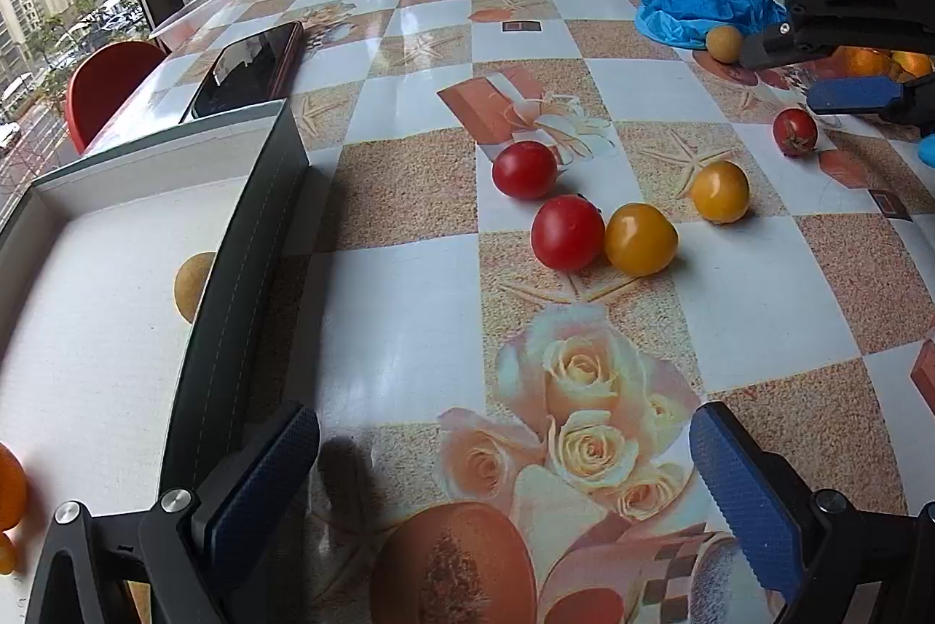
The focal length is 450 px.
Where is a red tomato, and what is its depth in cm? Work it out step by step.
Pixel: (569, 227)
Edge pixels: (567, 195), (567, 271)
Size in pixels = 271 - 195 = 76 px
Physical size ~ 2.3 cm
Distance from the camera = focal length * physical size / size in pixels = 450 * 2.3 / 76 = 13.6 cm
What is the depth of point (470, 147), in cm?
18.7
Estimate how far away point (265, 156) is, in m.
0.143
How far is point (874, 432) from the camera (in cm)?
10.2
